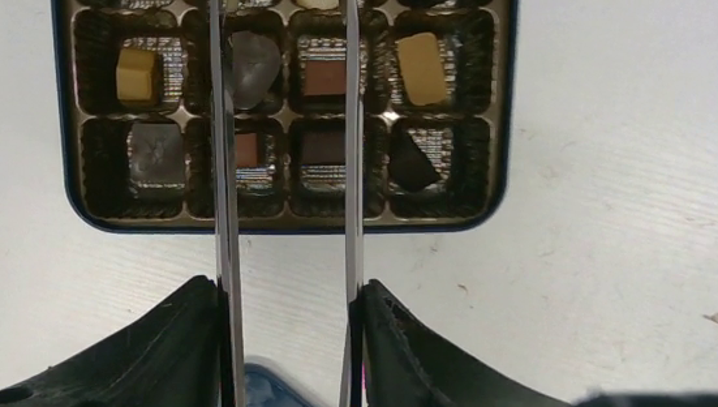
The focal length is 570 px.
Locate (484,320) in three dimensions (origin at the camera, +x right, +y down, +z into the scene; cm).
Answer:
(6.7, 6.3, 30.9)

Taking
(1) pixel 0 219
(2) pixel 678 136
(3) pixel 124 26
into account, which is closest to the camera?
(3) pixel 124 26

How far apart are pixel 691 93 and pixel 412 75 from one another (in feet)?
0.508

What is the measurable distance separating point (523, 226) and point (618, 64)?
0.093 m

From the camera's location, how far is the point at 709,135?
0.306 metres

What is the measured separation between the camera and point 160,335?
0.097m

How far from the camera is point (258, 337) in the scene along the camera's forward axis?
29.8cm

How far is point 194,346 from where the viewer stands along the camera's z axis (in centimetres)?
10.7

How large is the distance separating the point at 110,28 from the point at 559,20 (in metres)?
0.212

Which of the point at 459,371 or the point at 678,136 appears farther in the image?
the point at 678,136

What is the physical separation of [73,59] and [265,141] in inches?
3.30

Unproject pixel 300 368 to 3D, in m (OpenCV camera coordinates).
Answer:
(-0.032, 0.090, 0.303)

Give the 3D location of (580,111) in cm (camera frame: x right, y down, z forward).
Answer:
(11.1, -4.6, 29.8)

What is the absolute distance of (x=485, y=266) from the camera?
305 millimetres

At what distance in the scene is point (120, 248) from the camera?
0.285m

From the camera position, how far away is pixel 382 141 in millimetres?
245

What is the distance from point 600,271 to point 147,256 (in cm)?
24.0

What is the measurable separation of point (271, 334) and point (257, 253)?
0.045m

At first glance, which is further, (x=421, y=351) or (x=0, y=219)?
(x=0, y=219)

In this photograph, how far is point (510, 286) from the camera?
30.7 centimetres

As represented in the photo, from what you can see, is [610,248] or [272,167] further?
[610,248]

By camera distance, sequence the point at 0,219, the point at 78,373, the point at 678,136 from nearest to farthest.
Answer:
1. the point at 78,373
2. the point at 0,219
3. the point at 678,136

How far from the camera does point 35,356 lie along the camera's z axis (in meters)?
0.288
